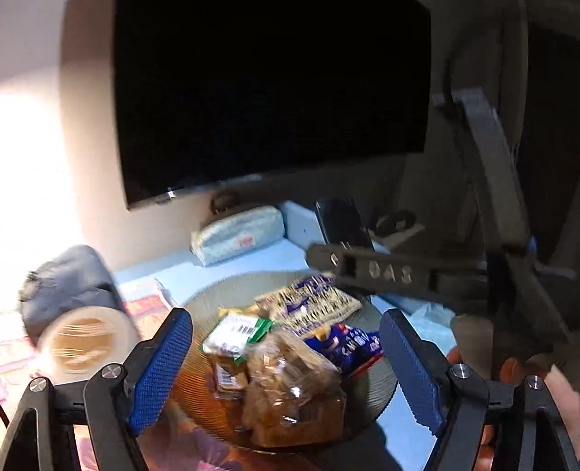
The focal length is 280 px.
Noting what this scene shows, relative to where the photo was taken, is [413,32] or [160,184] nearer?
[160,184]

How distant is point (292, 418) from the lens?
0.667 feet

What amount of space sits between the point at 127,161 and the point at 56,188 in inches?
6.59

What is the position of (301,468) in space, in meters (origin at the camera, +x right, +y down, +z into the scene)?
(0.013, 0.231, 0.212)

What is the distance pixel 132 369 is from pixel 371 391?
24.1cm

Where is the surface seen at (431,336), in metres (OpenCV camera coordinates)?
(0.183, 0.129, 0.318)

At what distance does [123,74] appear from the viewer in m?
0.287

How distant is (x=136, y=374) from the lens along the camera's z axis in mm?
69

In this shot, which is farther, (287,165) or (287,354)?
(287,165)

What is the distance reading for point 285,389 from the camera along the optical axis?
8.34 inches

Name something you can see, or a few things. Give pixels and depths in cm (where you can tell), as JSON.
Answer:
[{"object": "grey-lidded jar", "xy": [82, 335], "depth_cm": 12.0}, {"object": "purple-and-white pack", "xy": [313, 303], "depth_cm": 33.7}, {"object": "ribbed amber glass bowl", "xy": [373, 386]}, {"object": "blue pack", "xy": [349, 349], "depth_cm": 27.1}, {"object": "green-and-white pack", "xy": [236, 333], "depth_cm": 30.9}]

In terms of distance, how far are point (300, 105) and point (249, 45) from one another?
160 mm

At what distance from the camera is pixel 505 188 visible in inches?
3.85

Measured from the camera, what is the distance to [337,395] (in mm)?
220

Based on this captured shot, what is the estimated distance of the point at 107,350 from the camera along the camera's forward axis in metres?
0.116

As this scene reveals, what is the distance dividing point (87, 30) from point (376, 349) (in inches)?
24.11

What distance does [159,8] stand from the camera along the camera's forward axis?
0.270 m
